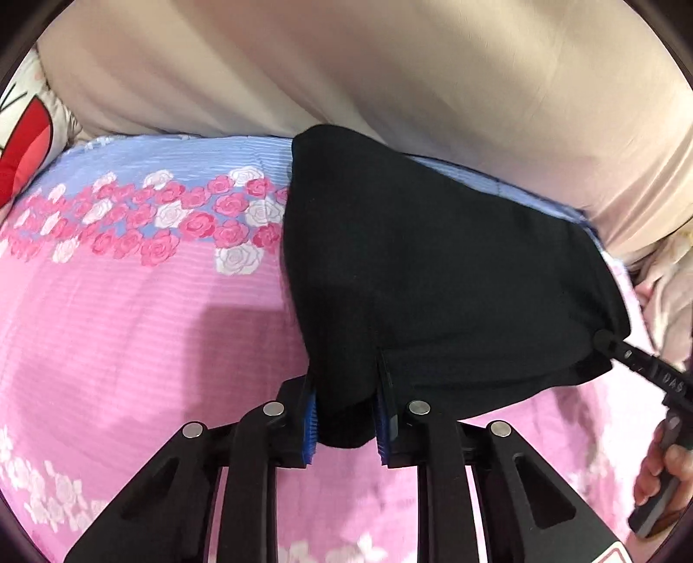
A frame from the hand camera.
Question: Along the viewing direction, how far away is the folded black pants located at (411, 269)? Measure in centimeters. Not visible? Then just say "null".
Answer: 17.2 cm.

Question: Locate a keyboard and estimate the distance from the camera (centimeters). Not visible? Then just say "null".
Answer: null

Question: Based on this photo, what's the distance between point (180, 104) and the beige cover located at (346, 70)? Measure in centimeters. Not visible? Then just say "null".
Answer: 19.6 cm.

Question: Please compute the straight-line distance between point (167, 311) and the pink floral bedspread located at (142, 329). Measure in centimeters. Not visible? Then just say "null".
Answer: 2.2 cm.

